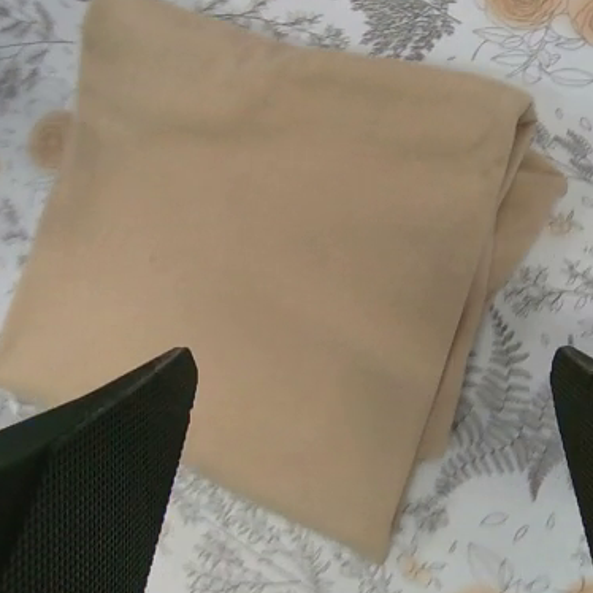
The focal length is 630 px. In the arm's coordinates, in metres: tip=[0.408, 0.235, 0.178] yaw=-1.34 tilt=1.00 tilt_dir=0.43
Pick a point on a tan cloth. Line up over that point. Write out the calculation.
Tan cloth: pixel (308, 218)
Spot straight below the gripper: (467, 353)
Gap right in the picture ≈ -0.075 m
Gap up in the picture ≈ 0.065 m
Picture right, in the arm's axes = (cos(yaw), sin(yaw)) = (cos(-1.34), sin(-1.34)) = (0.229, -0.973)
Picture up, in the arm's axes = (-sin(yaw), cos(yaw)) = (0.973, 0.229)
Move = gap right × picture right + gap up × picture up = -0.075 × (0.229, -0.973) + 0.065 × (0.973, 0.229) = (0.046, 0.088) m
New position = tip + move = (0.408, 0.235) + (0.046, 0.088) = (0.454, 0.323) m
Distance to move = √(0.046² + 0.088²) = 0.099 m
Lined up before the move (within 0.02 m)? 0.099 ≥ 0.02, so no
